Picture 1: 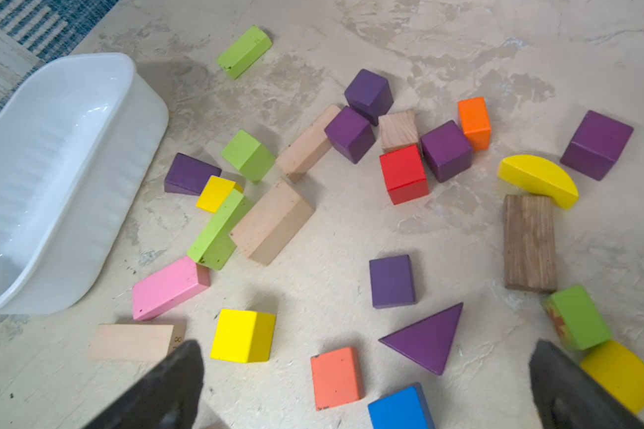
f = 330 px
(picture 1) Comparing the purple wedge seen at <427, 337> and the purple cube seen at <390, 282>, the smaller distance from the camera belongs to the purple wedge.
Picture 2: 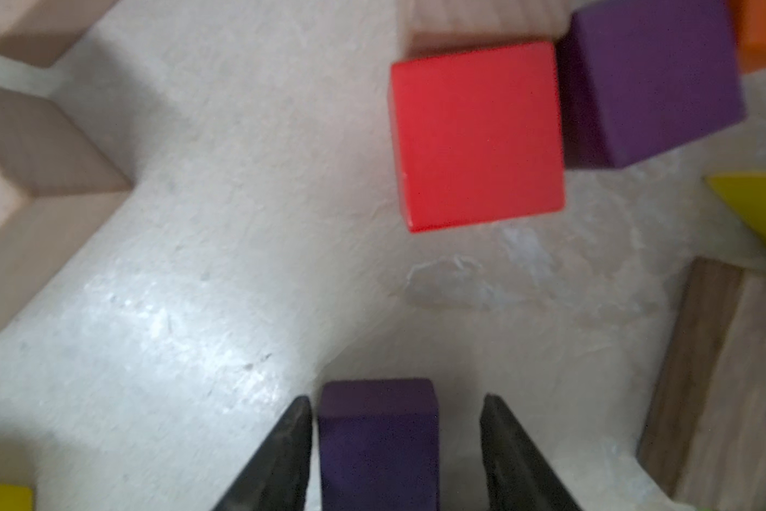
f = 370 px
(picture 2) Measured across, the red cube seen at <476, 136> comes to 31 mm.
